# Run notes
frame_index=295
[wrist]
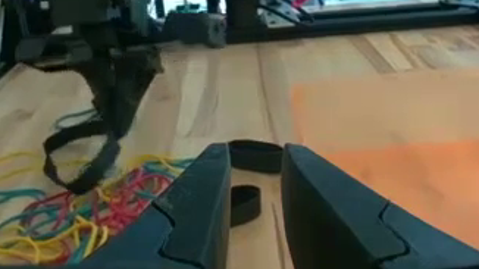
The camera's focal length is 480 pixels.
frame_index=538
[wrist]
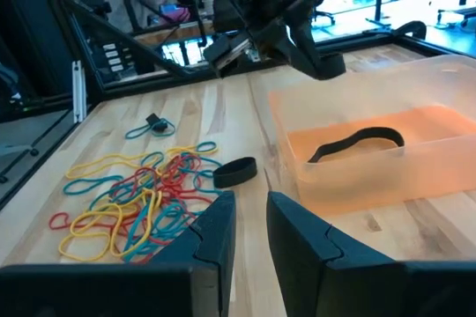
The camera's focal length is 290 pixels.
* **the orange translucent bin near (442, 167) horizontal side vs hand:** Right.
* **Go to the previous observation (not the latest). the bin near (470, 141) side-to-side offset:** 0.216m right.
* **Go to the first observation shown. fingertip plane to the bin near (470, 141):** 0.289m.
